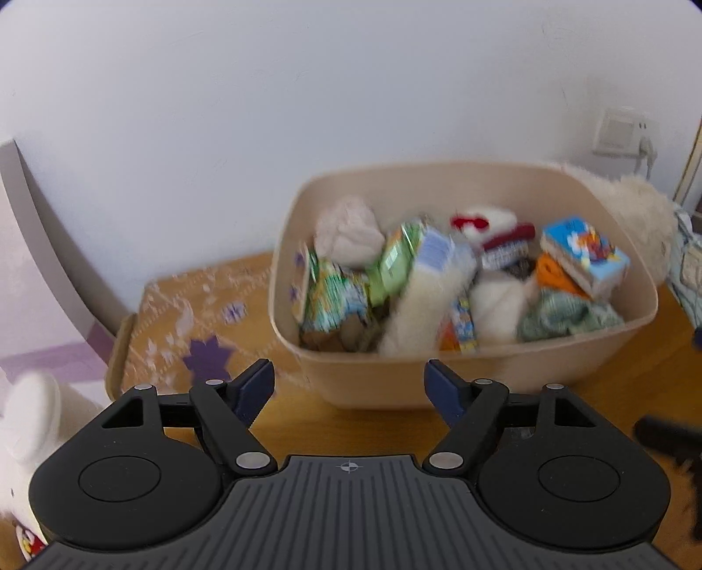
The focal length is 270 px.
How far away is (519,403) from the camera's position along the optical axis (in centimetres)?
7.5

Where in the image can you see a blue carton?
(585, 256)

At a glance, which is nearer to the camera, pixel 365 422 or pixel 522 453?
pixel 522 453

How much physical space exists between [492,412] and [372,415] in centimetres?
18.9

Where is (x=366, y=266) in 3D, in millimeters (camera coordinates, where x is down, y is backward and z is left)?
(-23, -265, -16)

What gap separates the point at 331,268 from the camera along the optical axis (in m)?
0.263

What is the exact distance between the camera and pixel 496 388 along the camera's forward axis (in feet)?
0.276

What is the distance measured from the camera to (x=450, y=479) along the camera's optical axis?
0.048 metres

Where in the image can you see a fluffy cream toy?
(636, 220)

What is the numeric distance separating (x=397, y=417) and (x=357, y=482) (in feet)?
0.669

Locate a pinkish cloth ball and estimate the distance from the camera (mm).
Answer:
[349,232], 257 mm

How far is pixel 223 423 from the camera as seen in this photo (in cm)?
6.7

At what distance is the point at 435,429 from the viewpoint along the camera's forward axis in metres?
0.219

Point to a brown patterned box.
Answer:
(192, 325)

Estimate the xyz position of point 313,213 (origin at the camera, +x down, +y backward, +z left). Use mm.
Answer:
(-80, -270, 37)

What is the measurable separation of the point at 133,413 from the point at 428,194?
299 millimetres

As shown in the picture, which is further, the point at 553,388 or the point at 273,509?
the point at 553,388

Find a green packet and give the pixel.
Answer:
(333, 294)

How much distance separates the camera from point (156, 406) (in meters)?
0.068

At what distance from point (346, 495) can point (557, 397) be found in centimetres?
7.9

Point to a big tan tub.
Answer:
(380, 381)

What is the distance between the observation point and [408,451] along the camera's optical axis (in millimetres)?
210

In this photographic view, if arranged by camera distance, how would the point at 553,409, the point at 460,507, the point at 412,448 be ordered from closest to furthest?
1. the point at 460,507
2. the point at 553,409
3. the point at 412,448
